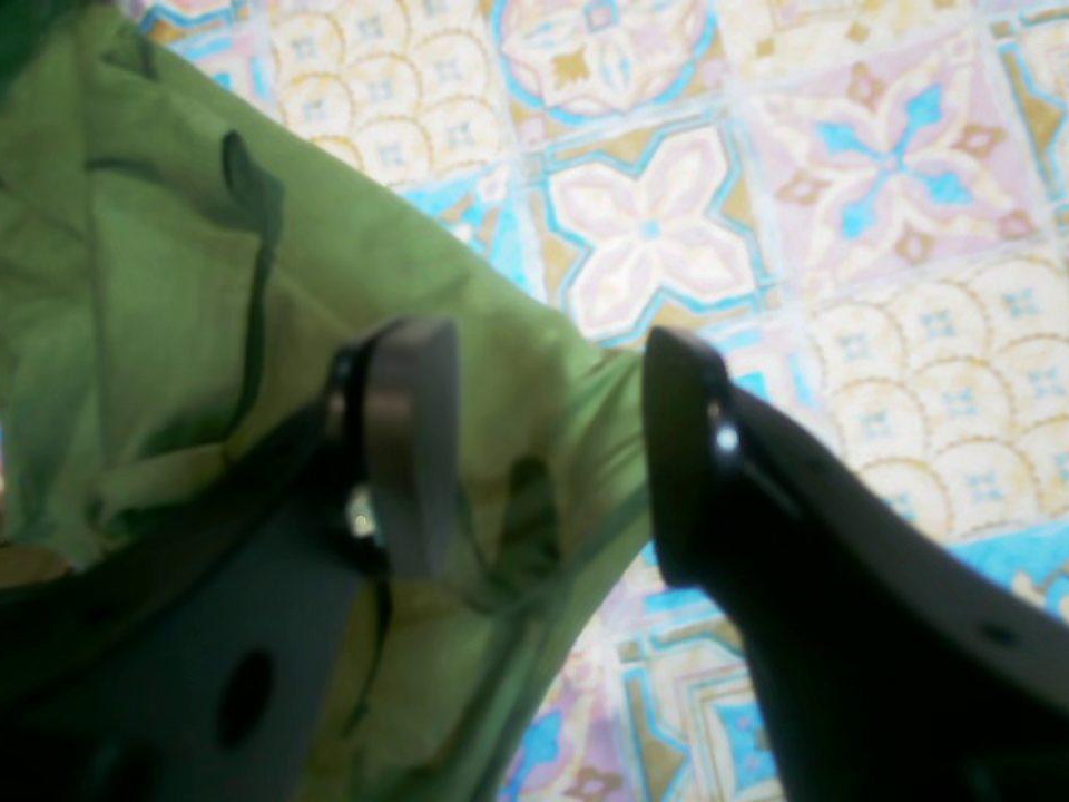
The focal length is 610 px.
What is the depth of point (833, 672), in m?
0.07
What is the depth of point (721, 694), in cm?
20.5
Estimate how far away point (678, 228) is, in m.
0.23
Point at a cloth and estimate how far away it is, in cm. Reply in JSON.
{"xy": [130, 252], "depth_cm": 20.1}
